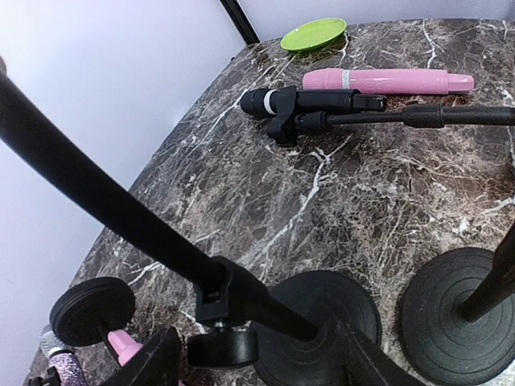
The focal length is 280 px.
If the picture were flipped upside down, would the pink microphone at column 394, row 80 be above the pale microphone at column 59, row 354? no
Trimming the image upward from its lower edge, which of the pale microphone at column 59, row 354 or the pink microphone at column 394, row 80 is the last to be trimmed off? the pink microphone
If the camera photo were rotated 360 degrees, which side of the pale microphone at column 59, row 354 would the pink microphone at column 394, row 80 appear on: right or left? right
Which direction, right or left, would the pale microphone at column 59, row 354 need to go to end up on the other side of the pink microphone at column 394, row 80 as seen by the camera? right
